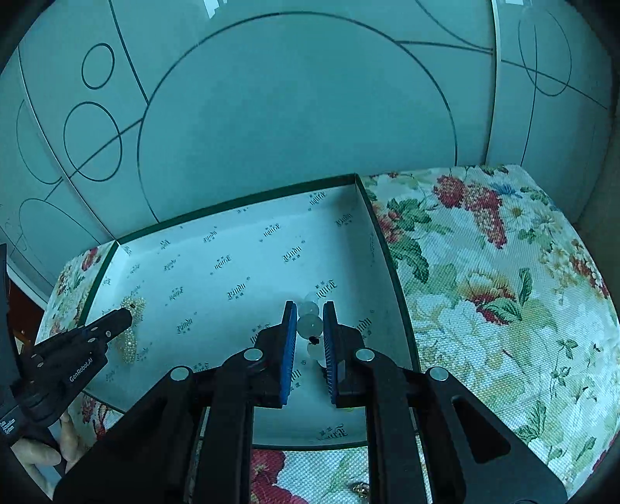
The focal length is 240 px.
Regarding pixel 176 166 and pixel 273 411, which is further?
pixel 176 166

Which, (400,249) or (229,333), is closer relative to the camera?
(229,333)

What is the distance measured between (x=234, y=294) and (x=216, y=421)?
6.23 inches

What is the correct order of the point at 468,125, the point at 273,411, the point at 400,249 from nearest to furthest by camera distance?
the point at 273,411, the point at 400,249, the point at 468,125

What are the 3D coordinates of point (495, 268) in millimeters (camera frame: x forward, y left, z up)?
(161, -160, -15)

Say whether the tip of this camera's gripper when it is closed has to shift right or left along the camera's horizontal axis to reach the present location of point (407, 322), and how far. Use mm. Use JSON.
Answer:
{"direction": "right", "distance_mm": 53}

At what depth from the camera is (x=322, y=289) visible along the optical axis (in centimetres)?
18.6

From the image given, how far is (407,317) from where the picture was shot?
0.123 m

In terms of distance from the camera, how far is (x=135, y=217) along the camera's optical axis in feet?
1.157

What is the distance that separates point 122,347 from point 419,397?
0.254 m

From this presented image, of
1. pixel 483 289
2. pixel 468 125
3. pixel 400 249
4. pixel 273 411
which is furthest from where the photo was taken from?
pixel 468 125

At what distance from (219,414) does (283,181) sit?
1.006ft

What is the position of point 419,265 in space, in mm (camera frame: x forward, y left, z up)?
(182, -89, -12)

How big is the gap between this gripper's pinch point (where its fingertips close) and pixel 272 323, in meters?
0.058

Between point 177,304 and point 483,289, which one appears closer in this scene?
point 483,289

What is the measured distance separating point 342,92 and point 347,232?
16.9 cm

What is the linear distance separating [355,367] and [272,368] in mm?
29

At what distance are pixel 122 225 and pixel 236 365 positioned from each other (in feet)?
1.518

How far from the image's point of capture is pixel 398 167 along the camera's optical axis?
31.1cm

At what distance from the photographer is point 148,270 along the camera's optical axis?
0.250 m

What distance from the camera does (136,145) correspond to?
0.254 meters

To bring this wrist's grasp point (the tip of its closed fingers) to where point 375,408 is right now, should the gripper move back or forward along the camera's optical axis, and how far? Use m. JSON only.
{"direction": "back", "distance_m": 0.075}

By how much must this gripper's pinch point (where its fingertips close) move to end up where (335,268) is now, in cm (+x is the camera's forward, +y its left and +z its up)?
(6.7, -2.0, 2.2)

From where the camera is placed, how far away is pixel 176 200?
0.335 m

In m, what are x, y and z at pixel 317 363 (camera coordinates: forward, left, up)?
(0.148, -0.004, -0.076)

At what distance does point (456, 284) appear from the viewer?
16.2cm

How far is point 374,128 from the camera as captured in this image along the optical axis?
0.269 m
